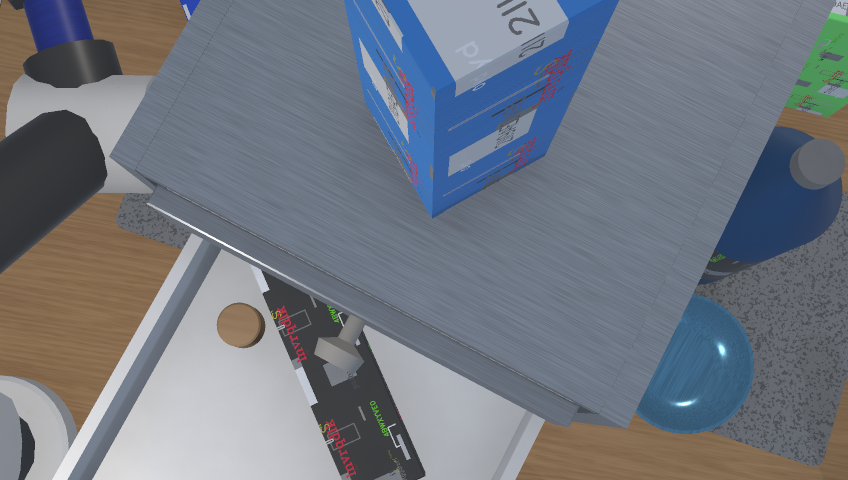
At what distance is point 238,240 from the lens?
540 millimetres

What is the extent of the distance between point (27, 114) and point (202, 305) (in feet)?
0.893

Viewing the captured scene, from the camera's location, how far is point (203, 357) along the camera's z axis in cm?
68.1

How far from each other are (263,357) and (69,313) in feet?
1.179

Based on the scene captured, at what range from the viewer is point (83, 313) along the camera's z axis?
0.963m

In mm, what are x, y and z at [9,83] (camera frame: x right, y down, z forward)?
(-396, -150, 997)

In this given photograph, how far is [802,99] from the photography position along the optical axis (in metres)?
0.961

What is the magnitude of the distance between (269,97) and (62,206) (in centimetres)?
33.7

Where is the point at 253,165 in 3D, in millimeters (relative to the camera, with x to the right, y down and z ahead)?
(-86, -38, 529)

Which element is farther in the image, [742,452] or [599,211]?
[742,452]

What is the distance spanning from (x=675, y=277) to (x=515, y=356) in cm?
8.9

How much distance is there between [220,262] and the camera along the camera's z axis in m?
0.690

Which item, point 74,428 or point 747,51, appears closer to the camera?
point 747,51

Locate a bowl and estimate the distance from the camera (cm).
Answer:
[700,372], 94.7 cm

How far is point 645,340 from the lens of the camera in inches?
20.23

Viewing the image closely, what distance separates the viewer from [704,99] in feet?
1.749

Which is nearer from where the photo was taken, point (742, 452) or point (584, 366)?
point (584, 366)

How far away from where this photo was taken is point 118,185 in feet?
2.838
